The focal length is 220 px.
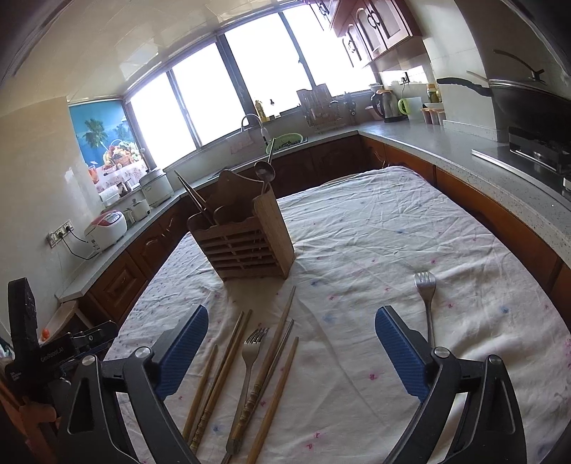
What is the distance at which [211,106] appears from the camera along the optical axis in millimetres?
1843

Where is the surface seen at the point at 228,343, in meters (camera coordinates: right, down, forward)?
(-0.084, 0.135, 0.272)

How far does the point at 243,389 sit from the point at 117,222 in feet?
4.658

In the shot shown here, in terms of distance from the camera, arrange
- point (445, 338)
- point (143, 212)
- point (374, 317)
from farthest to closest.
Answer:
point (143, 212) → point (374, 317) → point (445, 338)

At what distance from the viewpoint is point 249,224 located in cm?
31.3

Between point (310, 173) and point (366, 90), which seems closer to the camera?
point (310, 173)

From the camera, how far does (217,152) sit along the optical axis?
1.932 meters

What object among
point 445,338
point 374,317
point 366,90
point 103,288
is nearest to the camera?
point 445,338

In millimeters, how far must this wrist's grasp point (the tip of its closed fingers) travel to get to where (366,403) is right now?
132

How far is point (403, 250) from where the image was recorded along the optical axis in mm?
307

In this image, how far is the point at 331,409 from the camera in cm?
16.2

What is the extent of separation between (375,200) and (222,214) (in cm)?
33.4

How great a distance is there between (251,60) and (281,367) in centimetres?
240.3

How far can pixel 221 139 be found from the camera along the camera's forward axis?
199.2cm

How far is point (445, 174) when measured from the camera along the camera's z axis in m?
0.449

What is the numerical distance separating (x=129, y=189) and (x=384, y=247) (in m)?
2.197

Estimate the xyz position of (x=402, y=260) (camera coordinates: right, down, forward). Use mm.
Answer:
(163, 23, 291)

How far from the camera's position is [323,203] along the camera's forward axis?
0.554 metres

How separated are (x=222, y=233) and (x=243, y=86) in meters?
2.099

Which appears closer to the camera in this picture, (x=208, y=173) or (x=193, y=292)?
(x=193, y=292)

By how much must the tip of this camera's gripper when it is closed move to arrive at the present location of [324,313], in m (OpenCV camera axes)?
(0.043, 0.050, 0.140)

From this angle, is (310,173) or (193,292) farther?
(310,173)

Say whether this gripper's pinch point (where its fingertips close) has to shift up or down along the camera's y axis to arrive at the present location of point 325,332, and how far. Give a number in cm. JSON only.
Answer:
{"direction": "down", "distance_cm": 6.7}

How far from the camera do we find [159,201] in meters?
1.633

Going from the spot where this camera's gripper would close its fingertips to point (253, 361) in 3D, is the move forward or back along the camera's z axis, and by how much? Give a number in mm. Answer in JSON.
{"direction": "forward", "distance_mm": 99}

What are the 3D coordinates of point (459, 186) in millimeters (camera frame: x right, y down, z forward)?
(402, -140, 396)

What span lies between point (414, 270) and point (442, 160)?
1.192 feet
